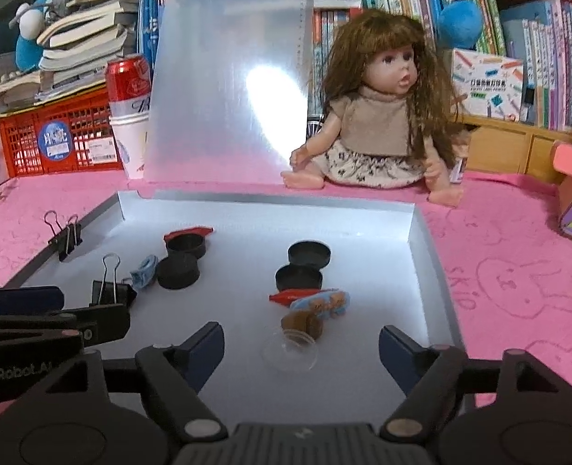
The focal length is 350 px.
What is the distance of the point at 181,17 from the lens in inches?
16.77

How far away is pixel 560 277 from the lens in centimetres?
23.8

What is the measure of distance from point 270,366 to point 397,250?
0.15 metres

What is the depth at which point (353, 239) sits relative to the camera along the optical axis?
0.29 m

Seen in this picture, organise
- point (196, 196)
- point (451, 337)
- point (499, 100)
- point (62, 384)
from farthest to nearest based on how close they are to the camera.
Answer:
point (499, 100) > point (196, 196) > point (451, 337) > point (62, 384)

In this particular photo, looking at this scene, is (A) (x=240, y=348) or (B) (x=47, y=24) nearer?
(A) (x=240, y=348)

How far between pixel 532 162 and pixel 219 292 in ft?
1.58

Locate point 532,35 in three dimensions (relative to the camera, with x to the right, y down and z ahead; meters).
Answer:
(0.360, -0.301, 0.355)

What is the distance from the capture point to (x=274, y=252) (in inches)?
11.04

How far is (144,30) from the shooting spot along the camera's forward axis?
0.44 m

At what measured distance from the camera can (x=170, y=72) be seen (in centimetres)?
43.9

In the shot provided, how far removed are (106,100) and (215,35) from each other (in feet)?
0.68

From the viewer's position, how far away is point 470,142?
16.25 inches

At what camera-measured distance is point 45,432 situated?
45 mm

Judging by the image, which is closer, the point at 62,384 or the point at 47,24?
the point at 62,384

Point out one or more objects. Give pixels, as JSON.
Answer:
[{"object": "clear round lid", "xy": [290, 349]}]

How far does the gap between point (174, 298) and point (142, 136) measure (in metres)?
0.31

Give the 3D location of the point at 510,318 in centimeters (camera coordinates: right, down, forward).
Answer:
(16.0, 6.1, 20.5)
